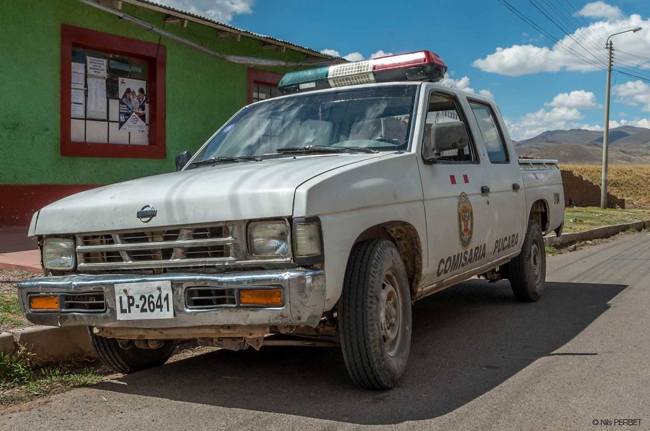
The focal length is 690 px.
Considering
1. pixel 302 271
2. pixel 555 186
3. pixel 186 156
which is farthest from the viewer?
pixel 555 186

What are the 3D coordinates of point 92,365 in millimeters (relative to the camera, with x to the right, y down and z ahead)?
(-1552, 1002, 4645)

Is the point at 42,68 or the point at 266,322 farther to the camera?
the point at 42,68

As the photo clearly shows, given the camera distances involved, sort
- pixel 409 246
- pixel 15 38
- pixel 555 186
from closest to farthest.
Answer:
pixel 409 246, pixel 555 186, pixel 15 38

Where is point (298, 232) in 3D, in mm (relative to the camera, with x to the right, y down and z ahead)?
(-123, 77, 3236)

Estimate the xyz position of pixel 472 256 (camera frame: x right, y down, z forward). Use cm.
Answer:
(107, 30, 505)

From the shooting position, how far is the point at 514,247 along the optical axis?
6.11m

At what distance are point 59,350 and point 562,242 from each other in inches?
401

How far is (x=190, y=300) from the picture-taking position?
11.0ft

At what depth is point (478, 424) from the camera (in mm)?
3293

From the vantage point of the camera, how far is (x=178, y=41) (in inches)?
470

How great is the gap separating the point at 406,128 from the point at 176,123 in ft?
27.8

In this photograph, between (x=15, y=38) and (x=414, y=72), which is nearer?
(x=414, y=72)

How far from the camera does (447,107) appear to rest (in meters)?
5.45

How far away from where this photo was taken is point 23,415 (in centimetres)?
355

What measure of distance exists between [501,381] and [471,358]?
53 cm

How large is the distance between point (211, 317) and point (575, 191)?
26.0 meters

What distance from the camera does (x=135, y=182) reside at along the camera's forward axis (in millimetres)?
4121

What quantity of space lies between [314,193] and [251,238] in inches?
14.7

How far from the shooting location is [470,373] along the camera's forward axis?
4.20 meters

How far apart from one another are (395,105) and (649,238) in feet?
42.5

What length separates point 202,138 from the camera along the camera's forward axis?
12.9m

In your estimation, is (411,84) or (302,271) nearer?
(302,271)
